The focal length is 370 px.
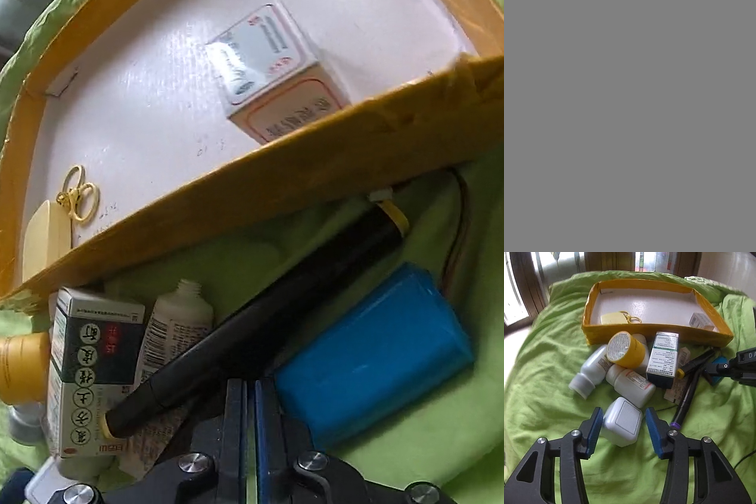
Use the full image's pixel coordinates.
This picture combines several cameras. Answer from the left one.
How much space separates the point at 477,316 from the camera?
0.285 feet

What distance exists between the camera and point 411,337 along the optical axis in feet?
0.306

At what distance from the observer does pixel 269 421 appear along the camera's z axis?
89mm

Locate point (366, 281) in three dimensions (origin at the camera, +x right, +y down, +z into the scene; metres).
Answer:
(0.037, 0.009, 0.115)

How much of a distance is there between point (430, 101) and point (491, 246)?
43mm

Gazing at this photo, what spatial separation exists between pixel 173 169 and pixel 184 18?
0.119 m

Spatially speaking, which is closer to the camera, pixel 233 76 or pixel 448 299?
pixel 448 299

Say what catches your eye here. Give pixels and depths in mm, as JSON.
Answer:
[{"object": "blue battery pack", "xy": [371, 353], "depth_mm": 100}, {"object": "black marker", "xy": [258, 312], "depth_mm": 122}]

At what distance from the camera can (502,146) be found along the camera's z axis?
90 mm

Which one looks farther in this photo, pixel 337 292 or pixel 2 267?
pixel 2 267

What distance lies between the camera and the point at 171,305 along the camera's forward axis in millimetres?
143

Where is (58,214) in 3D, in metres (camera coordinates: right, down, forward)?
(-0.129, -0.029, 0.223)

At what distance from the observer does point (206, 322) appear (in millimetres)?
146

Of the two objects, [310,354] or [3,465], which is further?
[3,465]

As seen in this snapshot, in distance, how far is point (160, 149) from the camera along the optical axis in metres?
0.189

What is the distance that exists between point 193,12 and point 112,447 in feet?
0.849

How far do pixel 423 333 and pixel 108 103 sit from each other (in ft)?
0.815

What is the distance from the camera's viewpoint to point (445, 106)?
0.243 ft
